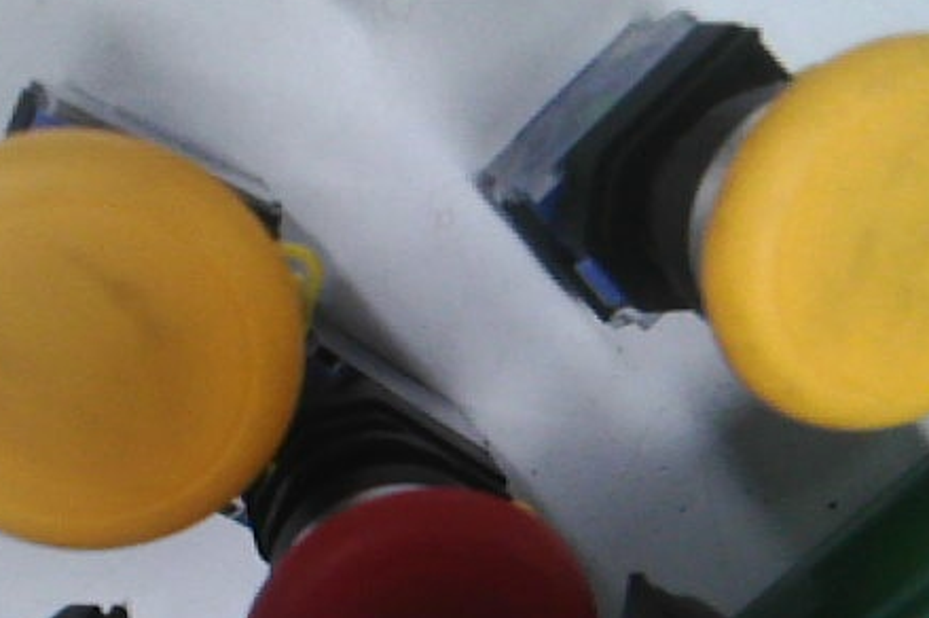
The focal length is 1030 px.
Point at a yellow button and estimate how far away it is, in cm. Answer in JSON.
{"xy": [81, 329], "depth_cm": 8.9}
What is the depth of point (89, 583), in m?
0.18
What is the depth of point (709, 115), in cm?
12.1
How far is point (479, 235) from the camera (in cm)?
17.1
